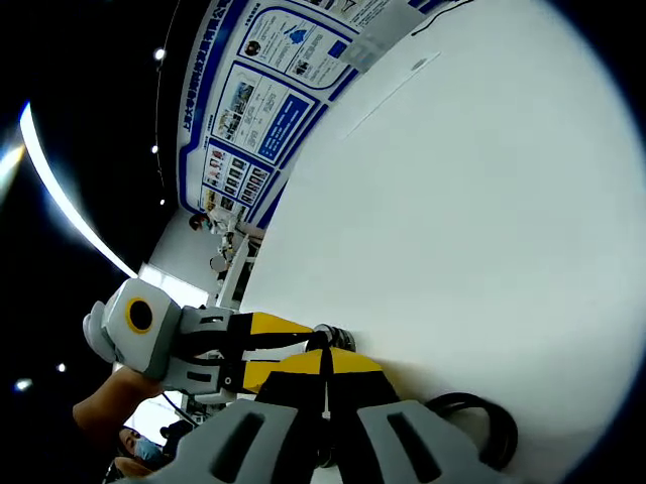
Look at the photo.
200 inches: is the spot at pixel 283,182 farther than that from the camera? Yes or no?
no
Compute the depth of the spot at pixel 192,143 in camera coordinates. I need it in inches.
93.5
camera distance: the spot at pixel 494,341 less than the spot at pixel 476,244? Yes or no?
yes
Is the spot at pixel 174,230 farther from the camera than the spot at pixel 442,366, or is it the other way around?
spot at pixel 174,230
